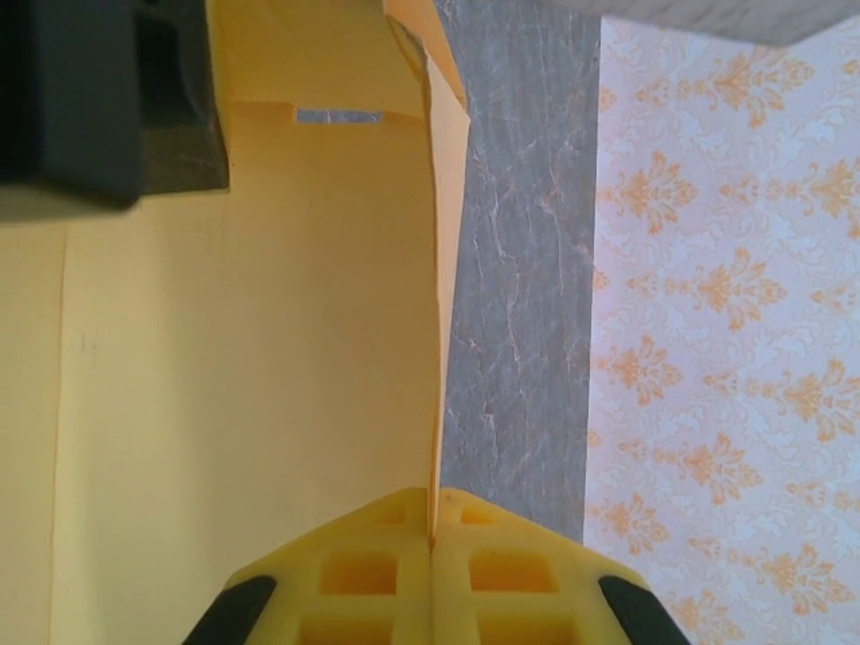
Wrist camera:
Operator: How far is it, along the gripper's heading, from the fingertips to the paper box seen at (257,350) in inches? Return JSON.
Robot: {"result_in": 2.4}
Operator: Relative to the hand, does the paper box seen at (257,350) fall on the left or right? Return JSON.
Robot: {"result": "left"}
